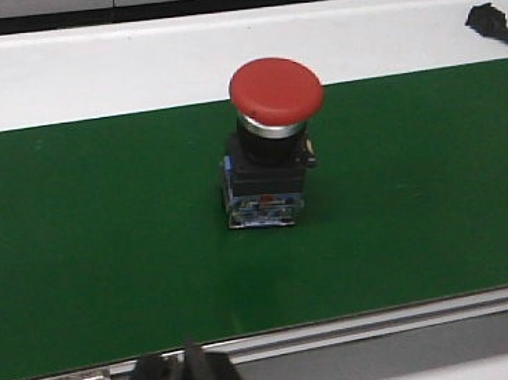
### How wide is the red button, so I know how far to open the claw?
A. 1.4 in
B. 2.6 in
A

